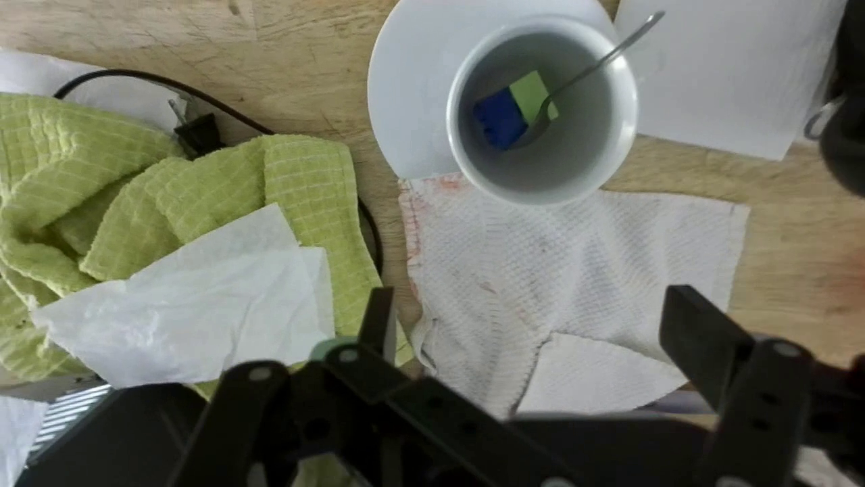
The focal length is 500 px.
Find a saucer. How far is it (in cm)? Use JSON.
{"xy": [434, 29], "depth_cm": 32.5}
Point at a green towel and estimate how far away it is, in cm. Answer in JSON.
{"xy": [109, 200], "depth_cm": 33.6}
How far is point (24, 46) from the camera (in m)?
0.351
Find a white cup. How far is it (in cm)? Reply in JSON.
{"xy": [548, 173], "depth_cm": 28.0}
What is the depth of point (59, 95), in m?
0.343
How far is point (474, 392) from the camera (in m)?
0.380
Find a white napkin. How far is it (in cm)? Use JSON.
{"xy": [226, 305], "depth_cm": 31.0}
